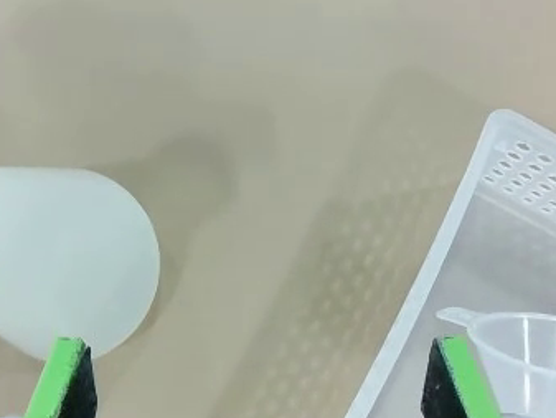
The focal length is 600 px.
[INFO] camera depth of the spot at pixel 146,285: 30.5 centimeters
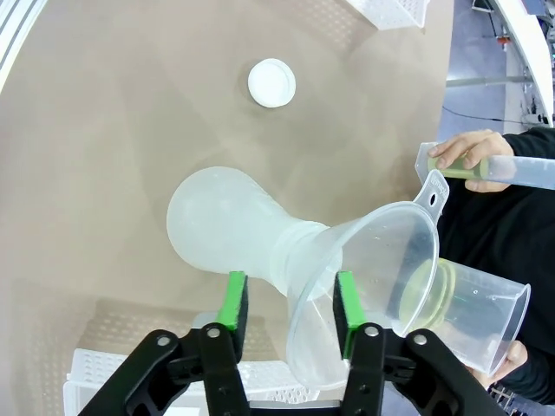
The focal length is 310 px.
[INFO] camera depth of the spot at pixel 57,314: 24.3 centimeters
